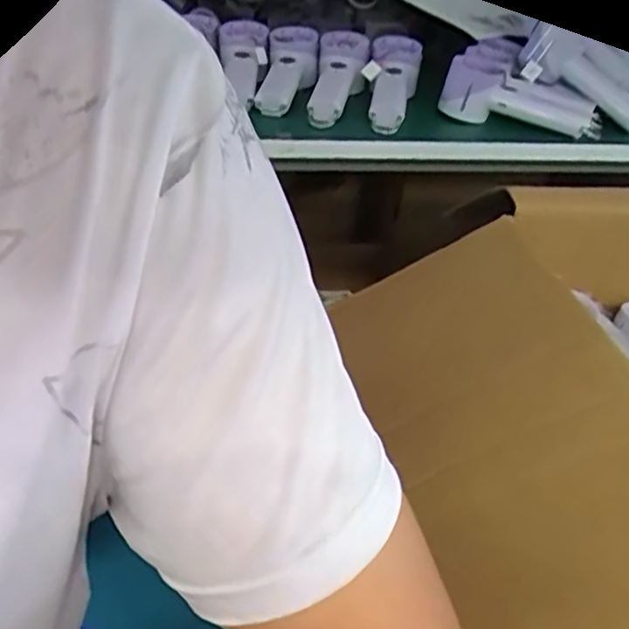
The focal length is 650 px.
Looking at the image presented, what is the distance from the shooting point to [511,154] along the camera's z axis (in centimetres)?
72.0

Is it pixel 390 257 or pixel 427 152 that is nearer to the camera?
pixel 427 152

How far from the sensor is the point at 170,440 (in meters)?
0.221

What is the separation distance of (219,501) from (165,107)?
130 mm

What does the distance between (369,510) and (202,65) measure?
170mm

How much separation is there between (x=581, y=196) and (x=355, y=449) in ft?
1.663

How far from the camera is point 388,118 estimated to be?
75.4 cm

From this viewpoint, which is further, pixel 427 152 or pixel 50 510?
pixel 427 152

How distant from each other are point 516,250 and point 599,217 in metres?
0.113

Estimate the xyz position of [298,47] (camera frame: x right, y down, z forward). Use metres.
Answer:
(-0.021, -0.343, 0.831)

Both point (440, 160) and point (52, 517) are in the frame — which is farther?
point (440, 160)

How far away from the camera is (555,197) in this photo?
671mm

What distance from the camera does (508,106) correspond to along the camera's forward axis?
2.458ft

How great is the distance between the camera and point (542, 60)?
2.697ft

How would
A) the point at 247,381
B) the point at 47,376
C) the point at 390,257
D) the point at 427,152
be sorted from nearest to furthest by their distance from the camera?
the point at 47,376
the point at 247,381
the point at 427,152
the point at 390,257

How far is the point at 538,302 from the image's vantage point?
589 mm

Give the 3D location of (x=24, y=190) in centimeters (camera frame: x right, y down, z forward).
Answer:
(-8.2, -3.5, 18.2)

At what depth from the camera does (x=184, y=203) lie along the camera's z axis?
0.200 m

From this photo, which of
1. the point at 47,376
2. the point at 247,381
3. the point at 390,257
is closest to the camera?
the point at 47,376

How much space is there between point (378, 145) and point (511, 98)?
15.9 cm

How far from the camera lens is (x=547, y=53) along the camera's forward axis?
2.675 ft

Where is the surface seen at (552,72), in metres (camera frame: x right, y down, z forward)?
(0.299, -0.304, 0.812)

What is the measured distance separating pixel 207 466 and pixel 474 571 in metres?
0.287
